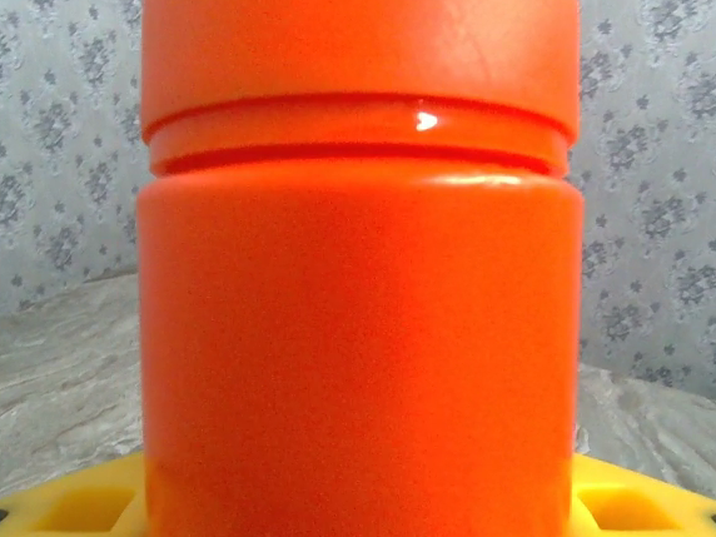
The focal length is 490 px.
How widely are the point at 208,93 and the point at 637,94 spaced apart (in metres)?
0.58

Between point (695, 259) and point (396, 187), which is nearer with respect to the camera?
point (396, 187)

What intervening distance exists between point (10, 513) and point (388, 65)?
6.9 cm

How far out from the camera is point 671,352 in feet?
1.89

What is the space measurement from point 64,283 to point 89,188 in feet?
0.36

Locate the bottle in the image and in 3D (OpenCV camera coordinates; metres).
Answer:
[361,292], at (0.000, 0.002, 0.044)

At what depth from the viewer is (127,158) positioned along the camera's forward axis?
1.944 feet

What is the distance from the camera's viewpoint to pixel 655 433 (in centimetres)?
43.8

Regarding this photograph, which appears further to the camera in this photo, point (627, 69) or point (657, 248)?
point (657, 248)

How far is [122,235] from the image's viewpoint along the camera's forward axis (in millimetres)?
615

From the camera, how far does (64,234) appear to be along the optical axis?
0.53 metres

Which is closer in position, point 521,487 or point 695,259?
point 521,487

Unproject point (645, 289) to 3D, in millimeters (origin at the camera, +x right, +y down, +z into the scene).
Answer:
(330, 25, 566)

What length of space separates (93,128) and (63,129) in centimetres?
4.0

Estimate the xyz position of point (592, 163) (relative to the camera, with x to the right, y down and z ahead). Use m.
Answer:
(0.259, -0.116, 0.547)

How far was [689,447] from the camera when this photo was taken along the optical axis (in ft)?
1.40

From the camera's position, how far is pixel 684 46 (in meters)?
0.50

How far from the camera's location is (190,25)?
4.8 cm
